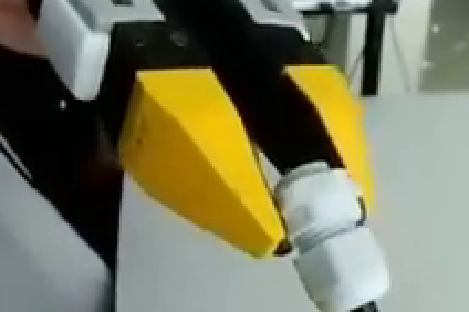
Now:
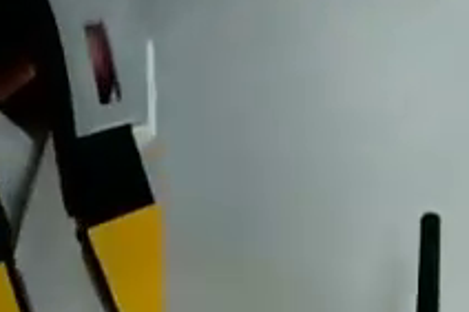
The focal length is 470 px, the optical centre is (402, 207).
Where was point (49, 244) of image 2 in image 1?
[143, 311]
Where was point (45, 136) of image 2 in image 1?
[111, 259]
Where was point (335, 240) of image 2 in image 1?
[296, 295]
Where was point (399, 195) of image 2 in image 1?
hidden
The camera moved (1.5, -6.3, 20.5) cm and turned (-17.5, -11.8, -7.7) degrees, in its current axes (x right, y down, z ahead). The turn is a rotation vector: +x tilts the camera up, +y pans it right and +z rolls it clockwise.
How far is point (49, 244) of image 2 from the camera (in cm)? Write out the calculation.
Same point in image 1: (143, 311)
Lens distortion: too large to triangulate
Depth ≈ 15.9 cm
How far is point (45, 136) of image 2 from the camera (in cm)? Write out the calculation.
Same point in image 1: (111, 259)
Lens distortion: too large to triangulate
Depth ≈ 20.2 cm
